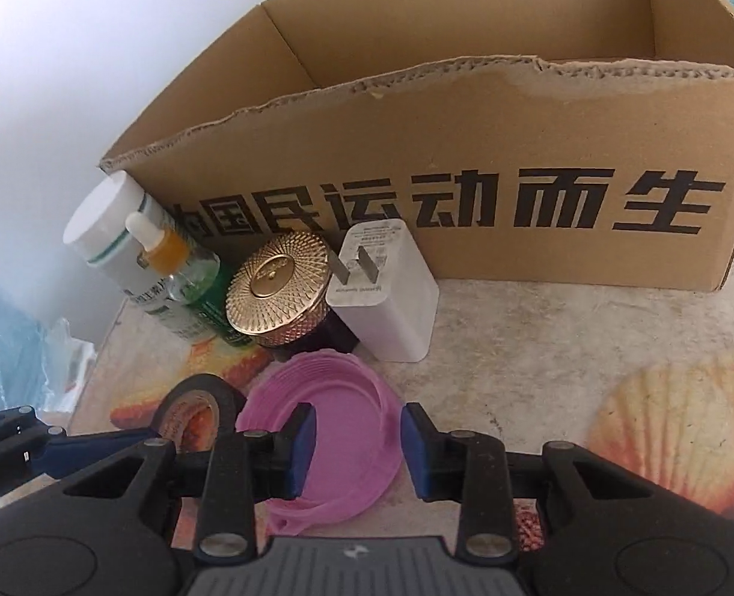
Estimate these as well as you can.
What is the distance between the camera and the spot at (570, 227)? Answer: 0.154 metres.
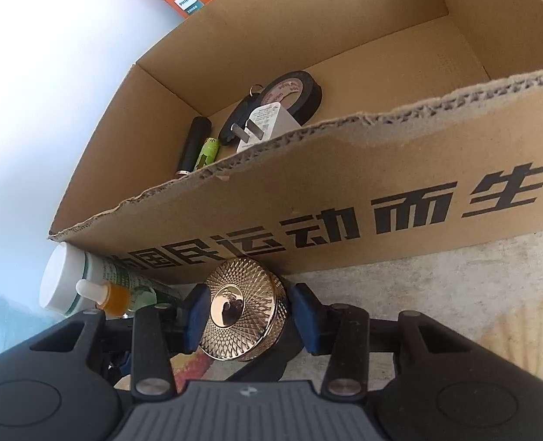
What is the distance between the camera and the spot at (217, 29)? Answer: 0.265 metres.
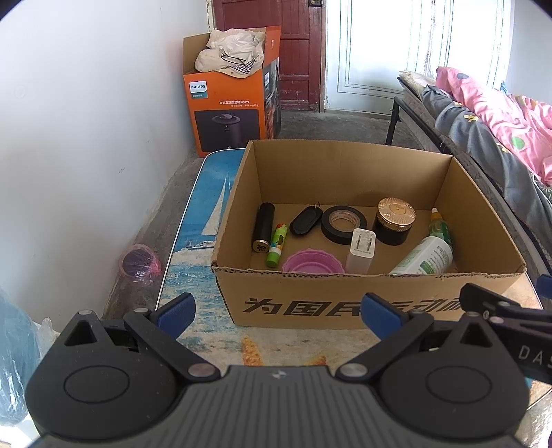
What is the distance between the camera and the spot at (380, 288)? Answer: 0.191 metres.
